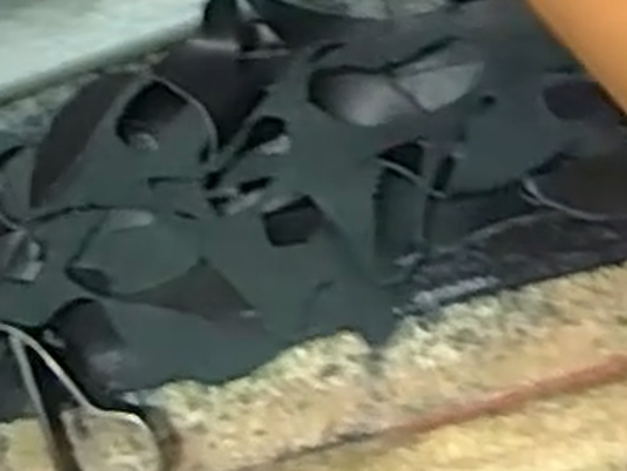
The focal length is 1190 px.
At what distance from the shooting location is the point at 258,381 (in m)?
0.511

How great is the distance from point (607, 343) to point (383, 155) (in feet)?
0.387

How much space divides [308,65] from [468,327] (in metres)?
0.127

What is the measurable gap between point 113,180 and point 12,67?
67mm

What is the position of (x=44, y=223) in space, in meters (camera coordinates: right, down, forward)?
(-0.121, -0.005, 0.529)

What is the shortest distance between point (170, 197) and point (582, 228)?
178mm

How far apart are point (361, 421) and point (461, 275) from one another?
7.4 cm

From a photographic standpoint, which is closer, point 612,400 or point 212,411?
point 612,400

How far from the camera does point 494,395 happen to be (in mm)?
496

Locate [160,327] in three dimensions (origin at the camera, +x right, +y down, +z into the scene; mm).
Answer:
(-67, 40, 520)

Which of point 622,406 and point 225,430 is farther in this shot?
point 225,430

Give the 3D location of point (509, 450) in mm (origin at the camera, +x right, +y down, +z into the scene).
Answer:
(74, 81, 459)

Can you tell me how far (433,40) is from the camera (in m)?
0.507

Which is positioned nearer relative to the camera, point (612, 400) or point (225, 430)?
point (612, 400)

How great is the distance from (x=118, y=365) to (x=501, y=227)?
177mm

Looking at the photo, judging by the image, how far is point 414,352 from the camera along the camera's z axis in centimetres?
50.1

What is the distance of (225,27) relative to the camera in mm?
503

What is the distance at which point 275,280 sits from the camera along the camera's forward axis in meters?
0.510

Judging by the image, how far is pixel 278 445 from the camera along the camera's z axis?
0.509 metres

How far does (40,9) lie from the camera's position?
1.686 feet

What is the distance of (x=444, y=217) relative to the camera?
19.33 inches
